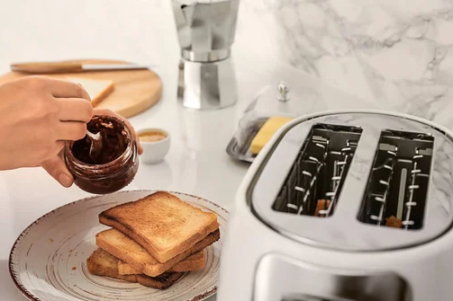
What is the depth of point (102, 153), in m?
1.028
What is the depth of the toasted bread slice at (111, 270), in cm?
88.8
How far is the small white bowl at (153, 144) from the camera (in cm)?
122.7
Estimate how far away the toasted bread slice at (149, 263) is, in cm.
88.0
